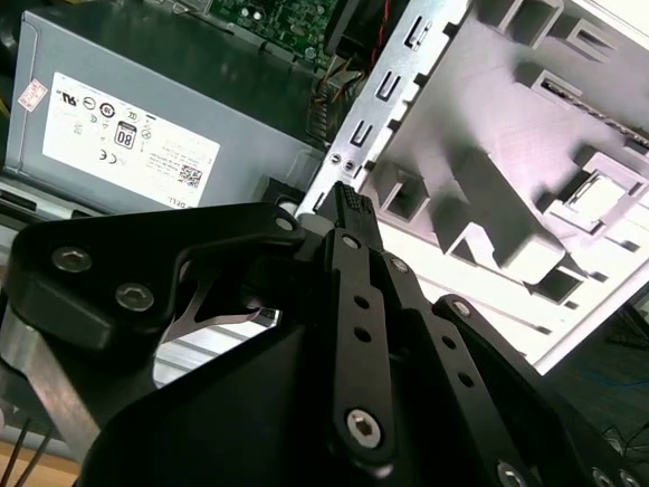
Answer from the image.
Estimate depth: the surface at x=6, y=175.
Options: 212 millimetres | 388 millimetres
212 millimetres
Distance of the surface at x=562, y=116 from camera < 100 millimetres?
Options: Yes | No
No
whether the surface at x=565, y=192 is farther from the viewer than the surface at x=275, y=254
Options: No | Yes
Yes
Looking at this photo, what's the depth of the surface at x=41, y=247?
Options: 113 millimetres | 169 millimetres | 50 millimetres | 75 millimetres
75 millimetres
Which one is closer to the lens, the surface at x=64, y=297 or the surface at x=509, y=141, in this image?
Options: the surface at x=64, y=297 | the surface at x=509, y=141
the surface at x=64, y=297
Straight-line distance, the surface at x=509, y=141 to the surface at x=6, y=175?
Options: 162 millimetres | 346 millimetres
346 millimetres
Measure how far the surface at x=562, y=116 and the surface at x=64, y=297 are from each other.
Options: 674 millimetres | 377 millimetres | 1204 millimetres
377 millimetres
